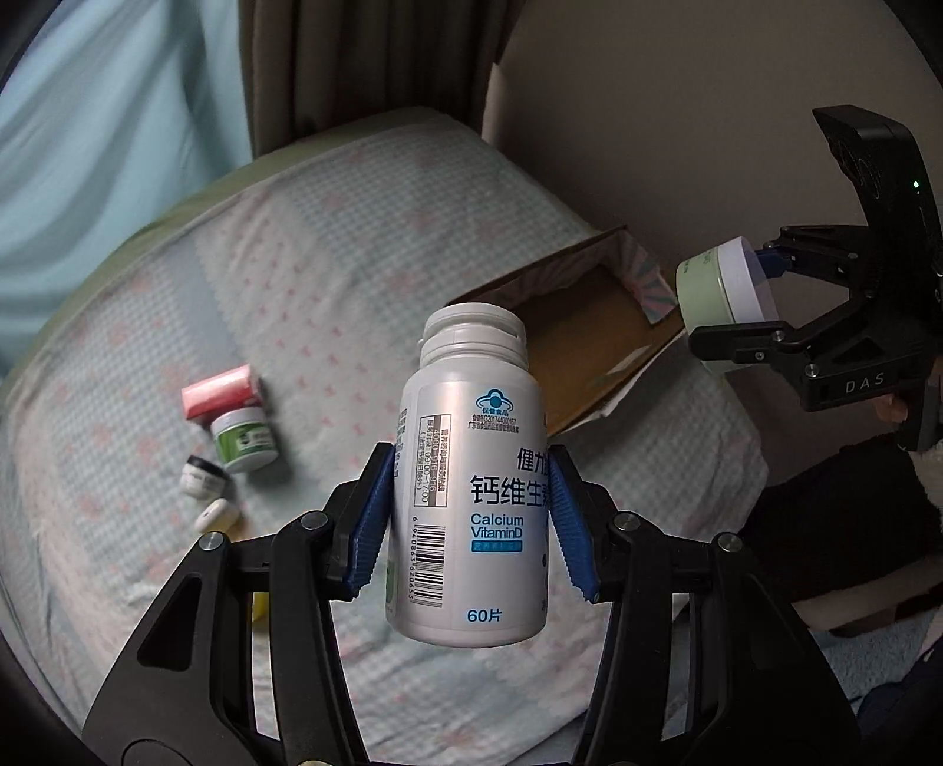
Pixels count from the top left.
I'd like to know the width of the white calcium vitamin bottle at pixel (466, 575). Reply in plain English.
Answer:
The white calcium vitamin bottle at pixel (466, 575) is roughly 0.044 metres across.
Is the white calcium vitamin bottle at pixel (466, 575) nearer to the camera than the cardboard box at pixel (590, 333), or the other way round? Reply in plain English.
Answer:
Comparing the cardboard box at pixel (590, 333) and the white calcium vitamin bottle at pixel (466, 575), the smaller distance from the camera belongs to the white calcium vitamin bottle.
